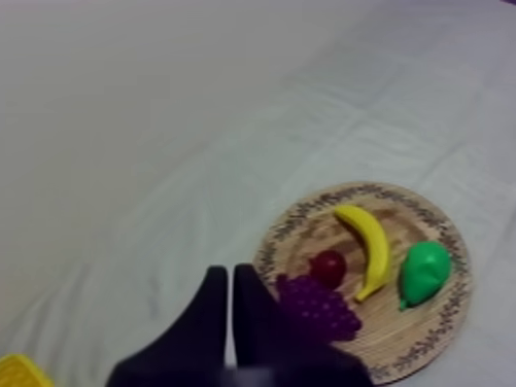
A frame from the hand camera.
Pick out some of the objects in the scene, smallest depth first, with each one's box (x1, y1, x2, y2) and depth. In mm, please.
round patterned plate: [253, 182, 472, 385]; 464 mm
green pear: [400, 241, 451, 311]; 465 mm
purple grape bunch: [276, 275, 363, 342]; 488 mm
yellow banana: [333, 205, 390, 302]; 509 mm
red fruit: [310, 250, 347, 289]; 525 mm

